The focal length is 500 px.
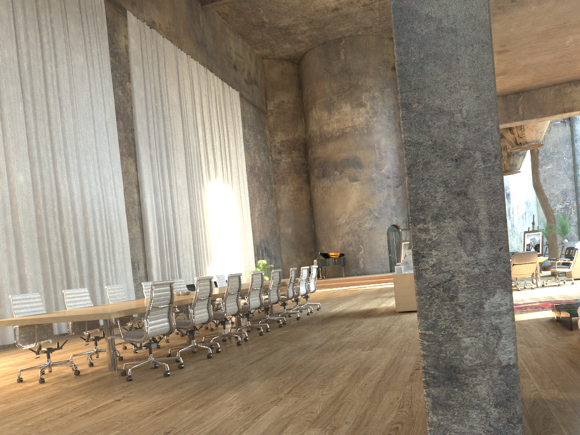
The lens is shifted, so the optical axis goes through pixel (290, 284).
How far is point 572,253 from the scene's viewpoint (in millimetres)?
11698

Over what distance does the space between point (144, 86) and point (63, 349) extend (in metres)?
9.20

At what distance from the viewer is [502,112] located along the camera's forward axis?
366 inches

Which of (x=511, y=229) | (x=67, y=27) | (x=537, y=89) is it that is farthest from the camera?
(x=511, y=229)

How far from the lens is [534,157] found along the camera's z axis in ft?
50.3

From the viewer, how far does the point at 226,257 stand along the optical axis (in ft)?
61.2

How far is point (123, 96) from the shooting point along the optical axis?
13795 millimetres

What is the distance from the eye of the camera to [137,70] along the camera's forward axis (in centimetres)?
1427

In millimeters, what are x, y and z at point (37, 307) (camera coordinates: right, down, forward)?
(-3106, 277, 6127)

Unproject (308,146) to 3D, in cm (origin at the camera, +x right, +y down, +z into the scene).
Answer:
(95, -709, 2561)

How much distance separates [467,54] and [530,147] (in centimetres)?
1280

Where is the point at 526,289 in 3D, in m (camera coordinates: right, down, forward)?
(5.49, 0.11, 11.57)

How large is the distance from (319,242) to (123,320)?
18505 millimetres

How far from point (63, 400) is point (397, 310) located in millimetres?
6173

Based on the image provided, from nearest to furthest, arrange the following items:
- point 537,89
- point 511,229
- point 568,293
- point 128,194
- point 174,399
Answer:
point 174,399
point 537,89
point 568,293
point 128,194
point 511,229

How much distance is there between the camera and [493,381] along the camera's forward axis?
2.40 meters

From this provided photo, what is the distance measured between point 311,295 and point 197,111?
7.60 meters

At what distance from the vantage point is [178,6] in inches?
677

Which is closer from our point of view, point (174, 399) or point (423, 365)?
point (423, 365)

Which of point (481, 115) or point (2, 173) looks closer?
point (481, 115)

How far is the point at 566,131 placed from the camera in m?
14.6

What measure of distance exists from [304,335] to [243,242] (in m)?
13.3

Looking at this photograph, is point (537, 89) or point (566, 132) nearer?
point (537, 89)
